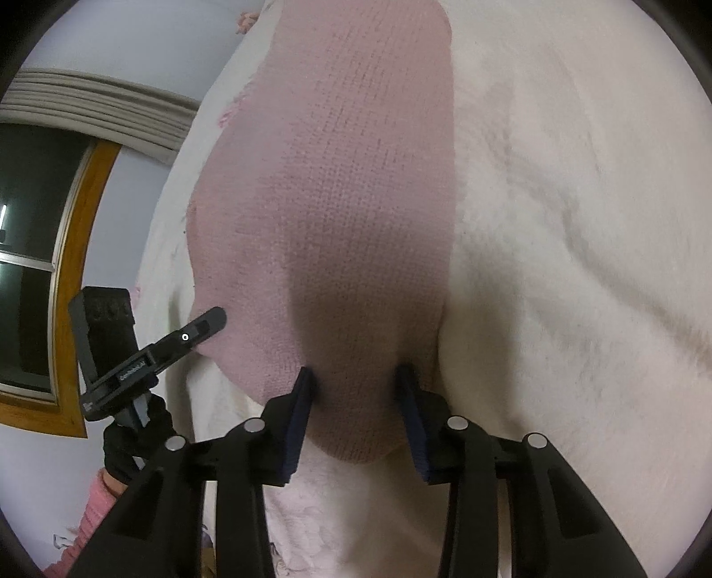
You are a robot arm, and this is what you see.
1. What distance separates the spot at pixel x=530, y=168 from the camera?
Its depth is about 9.1 centimetres.
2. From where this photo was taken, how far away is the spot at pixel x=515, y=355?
It's about 8.8 centimetres away.
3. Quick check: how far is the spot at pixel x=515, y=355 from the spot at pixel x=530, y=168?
The distance is about 8.0 centimetres.
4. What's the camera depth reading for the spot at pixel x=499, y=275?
Its depth is about 9.7 centimetres.
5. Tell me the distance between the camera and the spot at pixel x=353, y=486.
The spot at pixel x=353, y=486 sits about 11.4 centimetres away.
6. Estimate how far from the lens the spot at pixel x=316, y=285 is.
Estimated at 11.0 centimetres.
